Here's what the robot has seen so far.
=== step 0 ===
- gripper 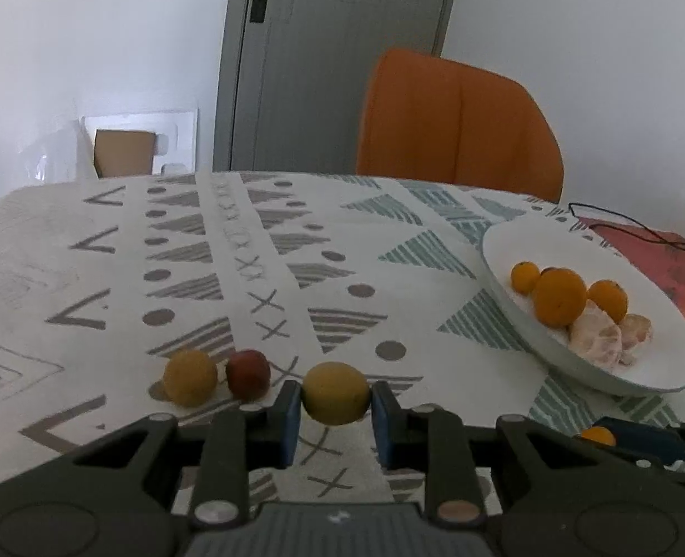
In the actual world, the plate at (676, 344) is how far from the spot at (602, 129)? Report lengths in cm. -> 91.3
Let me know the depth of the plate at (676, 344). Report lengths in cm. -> 25.6
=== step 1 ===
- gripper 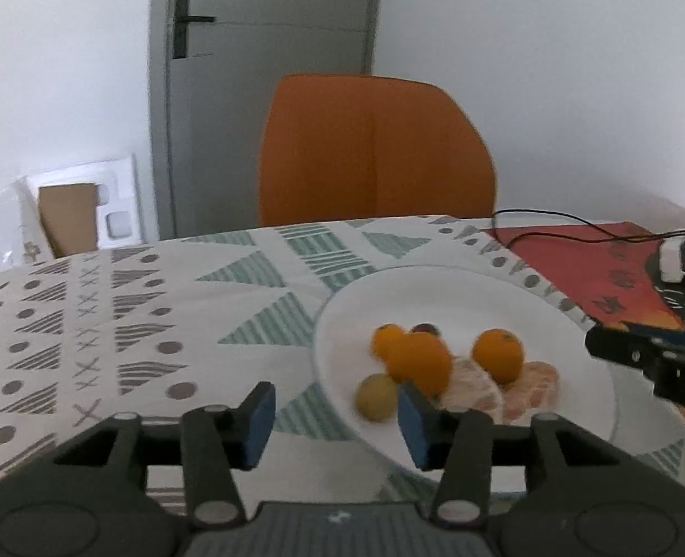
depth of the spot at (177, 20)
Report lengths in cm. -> 120.0
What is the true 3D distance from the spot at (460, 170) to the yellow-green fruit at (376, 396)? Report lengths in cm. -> 65.1
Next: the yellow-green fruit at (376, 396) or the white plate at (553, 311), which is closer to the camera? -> yellow-green fruit
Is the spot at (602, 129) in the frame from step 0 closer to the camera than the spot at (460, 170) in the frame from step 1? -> nope
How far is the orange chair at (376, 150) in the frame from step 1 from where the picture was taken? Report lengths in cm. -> 76.1
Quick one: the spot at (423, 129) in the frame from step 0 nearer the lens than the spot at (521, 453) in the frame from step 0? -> nope
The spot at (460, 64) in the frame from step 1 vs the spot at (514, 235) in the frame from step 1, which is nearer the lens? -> spot at (514, 235) in the frame from step 1
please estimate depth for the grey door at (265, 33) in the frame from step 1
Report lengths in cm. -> 136.8
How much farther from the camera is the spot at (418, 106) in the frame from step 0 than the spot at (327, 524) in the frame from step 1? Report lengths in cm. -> 63.8
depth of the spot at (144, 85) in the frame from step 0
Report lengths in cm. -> 131.7
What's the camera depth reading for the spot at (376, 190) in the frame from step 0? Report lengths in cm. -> 44.5
